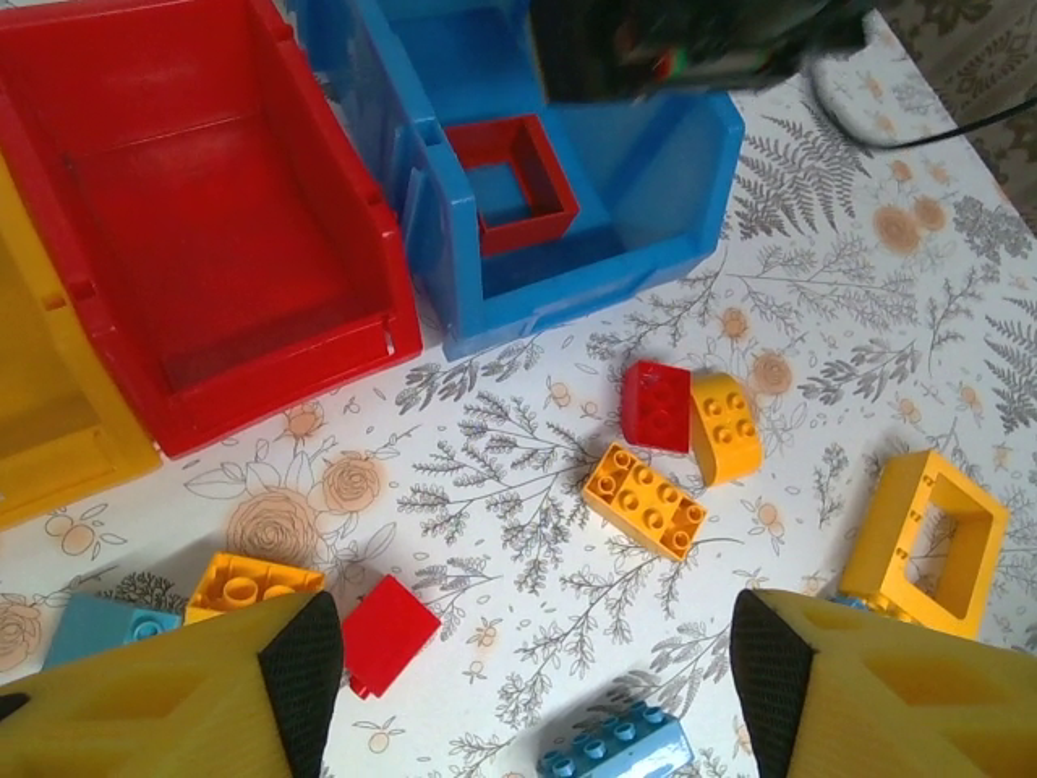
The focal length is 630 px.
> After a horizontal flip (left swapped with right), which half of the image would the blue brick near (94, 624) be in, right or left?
right
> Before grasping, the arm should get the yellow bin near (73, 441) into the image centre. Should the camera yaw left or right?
left
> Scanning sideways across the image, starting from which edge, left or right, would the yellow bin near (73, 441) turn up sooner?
left
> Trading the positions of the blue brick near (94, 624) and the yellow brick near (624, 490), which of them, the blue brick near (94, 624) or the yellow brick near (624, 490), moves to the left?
the yellow brick
